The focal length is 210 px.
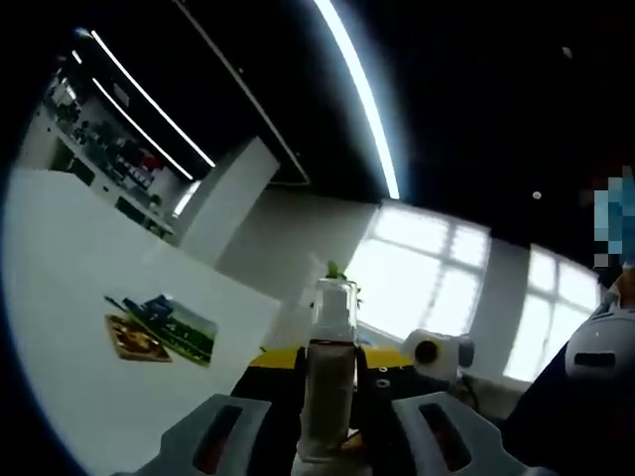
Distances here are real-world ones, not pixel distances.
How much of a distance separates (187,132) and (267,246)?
3.28 meters

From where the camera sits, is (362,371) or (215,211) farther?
(215,211)

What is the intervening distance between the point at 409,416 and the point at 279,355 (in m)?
0.07

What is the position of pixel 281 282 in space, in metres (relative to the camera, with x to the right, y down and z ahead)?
(-0.699, 0.478, 3.099)

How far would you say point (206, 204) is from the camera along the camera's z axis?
8.114 ft

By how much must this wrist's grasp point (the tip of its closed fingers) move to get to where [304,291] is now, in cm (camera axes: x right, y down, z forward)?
(-3.2, 0.9, 17.6)

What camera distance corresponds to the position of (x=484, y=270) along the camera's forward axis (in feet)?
6.83

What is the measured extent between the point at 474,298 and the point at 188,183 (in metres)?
6.65

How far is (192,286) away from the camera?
47.9cm

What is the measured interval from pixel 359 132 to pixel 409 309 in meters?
2.33

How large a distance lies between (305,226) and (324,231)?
389 mm

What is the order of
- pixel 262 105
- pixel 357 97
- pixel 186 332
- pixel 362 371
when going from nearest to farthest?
pixel 362 371
pixel 186 332
pixel 357 97
pixel 262 105

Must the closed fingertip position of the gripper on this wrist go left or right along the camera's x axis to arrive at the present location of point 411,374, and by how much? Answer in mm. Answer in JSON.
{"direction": "right", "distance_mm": 38}

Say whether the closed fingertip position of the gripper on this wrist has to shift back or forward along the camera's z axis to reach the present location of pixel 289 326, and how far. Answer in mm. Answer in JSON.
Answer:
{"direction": "forward", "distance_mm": 160}

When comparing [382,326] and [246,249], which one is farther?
[246,249]

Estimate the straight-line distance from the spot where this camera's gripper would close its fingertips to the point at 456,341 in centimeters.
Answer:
15.0

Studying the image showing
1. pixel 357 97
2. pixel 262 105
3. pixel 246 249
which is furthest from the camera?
pixel 246 249

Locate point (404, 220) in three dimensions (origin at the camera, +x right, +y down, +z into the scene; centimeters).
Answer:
(111.5, -43.4, 290.2)

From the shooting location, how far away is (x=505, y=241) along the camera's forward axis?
2.08 meters

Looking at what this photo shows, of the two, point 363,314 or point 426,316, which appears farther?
point 363,314

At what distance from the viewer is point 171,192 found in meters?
4.34

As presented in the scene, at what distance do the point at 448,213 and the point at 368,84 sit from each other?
6.946 ft

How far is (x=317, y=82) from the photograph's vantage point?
1.89 meters

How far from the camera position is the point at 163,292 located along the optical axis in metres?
0.30

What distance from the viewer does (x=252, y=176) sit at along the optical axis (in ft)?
9.59

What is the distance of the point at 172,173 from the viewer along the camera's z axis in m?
4.11

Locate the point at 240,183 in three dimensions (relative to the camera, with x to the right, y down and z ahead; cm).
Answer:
(-128.3, -98.1, 280.7)
